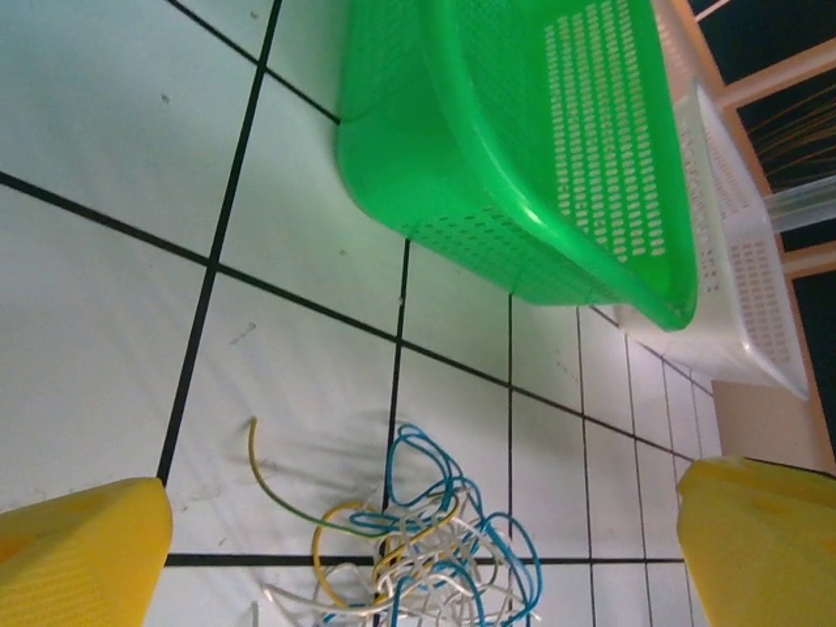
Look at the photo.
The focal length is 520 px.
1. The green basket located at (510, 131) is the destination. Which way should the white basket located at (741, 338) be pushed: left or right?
Left.
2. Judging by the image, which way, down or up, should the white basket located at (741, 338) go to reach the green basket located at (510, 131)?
Up.
